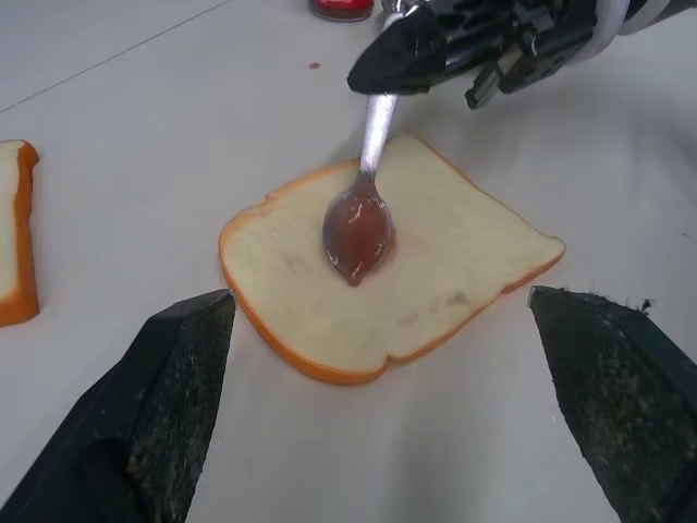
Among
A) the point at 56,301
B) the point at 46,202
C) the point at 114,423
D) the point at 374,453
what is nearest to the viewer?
the point at 114,423

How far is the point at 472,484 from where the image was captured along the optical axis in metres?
0.147

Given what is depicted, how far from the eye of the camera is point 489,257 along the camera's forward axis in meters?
0.198

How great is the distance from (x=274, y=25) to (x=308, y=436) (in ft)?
1.090

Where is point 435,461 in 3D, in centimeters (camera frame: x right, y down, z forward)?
(3.1, 6.9, 15.1)

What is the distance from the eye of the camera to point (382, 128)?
0.677 ft

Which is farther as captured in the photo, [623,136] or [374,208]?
[623,136]

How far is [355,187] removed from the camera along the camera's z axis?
7.88 inches

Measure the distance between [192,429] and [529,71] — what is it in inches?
7.49

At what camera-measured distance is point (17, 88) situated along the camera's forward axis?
0.269m

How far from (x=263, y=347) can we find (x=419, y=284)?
7.0 centimetres

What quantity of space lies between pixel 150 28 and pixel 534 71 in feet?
0.966

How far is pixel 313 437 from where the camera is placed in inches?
6.03

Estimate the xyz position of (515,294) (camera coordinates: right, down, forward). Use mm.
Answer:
(79, 13, 201)

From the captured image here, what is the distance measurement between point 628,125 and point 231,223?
0.928ft

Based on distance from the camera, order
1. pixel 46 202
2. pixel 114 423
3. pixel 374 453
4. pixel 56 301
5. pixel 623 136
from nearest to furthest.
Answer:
1. pixel 114 423
2. pixel 374 453
3. pixel 56 301
4. pixel 46 202
5. pixel 623 136

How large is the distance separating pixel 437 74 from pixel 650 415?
158 millimetres

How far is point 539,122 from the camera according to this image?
0.290 metres

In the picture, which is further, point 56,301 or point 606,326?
point 56,301

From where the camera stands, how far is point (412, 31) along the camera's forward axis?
0.578 feet

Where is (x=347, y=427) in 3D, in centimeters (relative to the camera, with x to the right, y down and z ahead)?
(0.1, 5.9, 15.7)

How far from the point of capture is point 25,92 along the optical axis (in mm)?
267

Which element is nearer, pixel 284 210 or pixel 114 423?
pixel 114 423
